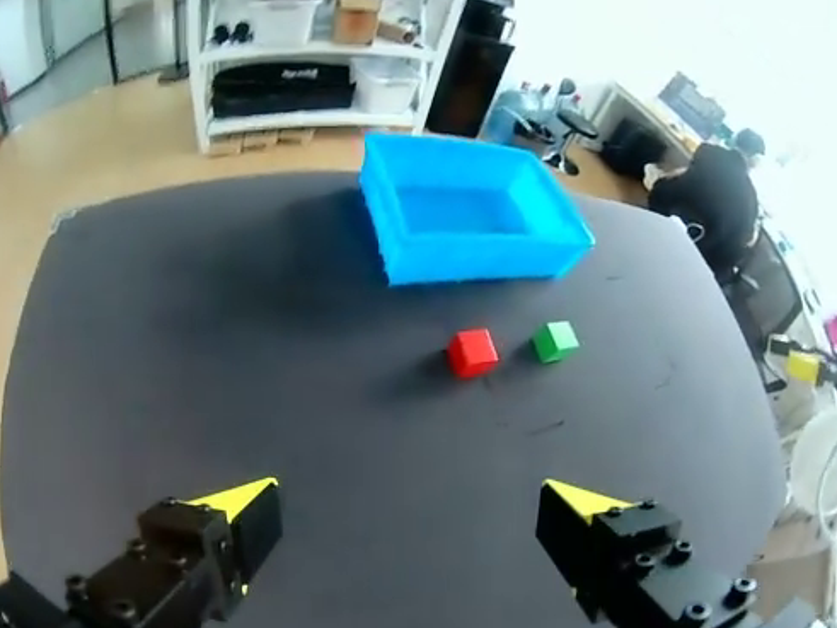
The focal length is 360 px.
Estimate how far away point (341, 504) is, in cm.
24.2
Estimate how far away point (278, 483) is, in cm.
23.8
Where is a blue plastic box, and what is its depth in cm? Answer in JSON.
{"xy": [462, 210], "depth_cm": 40.6}
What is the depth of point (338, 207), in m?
0.371
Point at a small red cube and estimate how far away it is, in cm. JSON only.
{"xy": [473, 355], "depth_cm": 28.8}
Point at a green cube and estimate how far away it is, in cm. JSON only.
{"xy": [556, 338], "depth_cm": 31.7}
